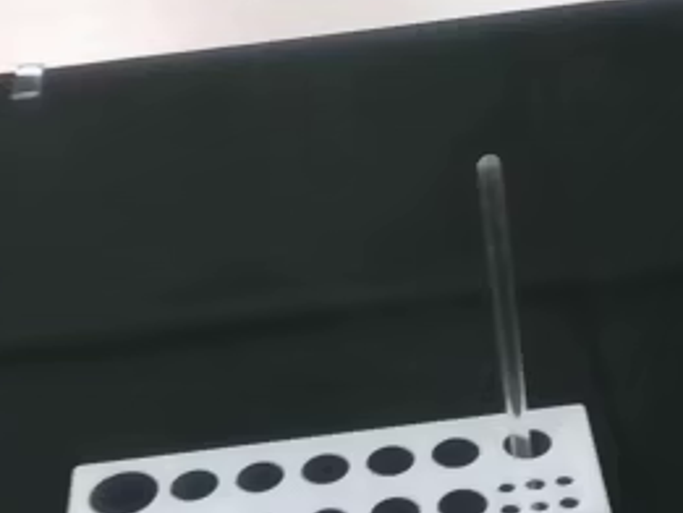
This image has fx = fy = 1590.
what is distance between the rod located at 506,307 and point 166,35
Use centimeters.
Answer:
About 225.1 cm apart.
How far would I have to move to get from point 147,464 to point 283,344 in a straight line (centimeters)?
Answer:
About 20.2 cm.
i need the depth for the rod located at 506,307
Use centimeters.
Answer:
62.6 cm or so.
Tell me how far into the scene point 166,35 sits, measured from the camera. Use centimeters.
Answer:
It's about 281.1 cm away.
What's farther from the viewpoint: point 482,495 or point 90,210?
Answer:
My answer is point 90,210.
Identify the one closer to the camera: point 283,344 or point 618,14.
Answer:
The closer one is point 283,344.
Guess how far point 147,464 is from the lens. Use centimeters.
Answer:
Roughly 70.9 cm from the viewpoint.
what depth is point 443,56 at
Use centimeters.
Answer:
The depth is 114.5 cm.
